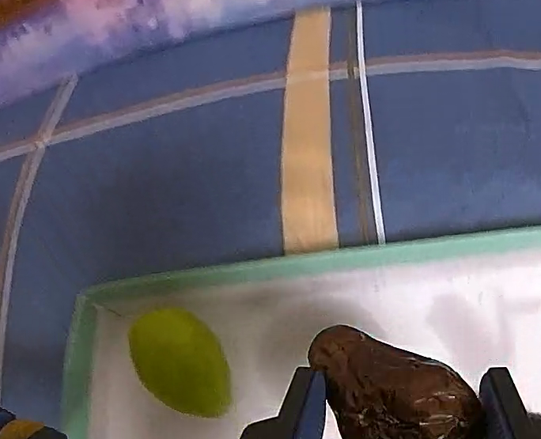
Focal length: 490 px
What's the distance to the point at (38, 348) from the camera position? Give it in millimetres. 256 mm
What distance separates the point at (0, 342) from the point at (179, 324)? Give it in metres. 0.158 m
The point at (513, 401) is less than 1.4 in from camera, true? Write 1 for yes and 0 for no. 0
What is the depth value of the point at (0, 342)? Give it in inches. 10.6 in
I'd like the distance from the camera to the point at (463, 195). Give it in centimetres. 21.5 cm
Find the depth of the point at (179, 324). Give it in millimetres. 197 mm
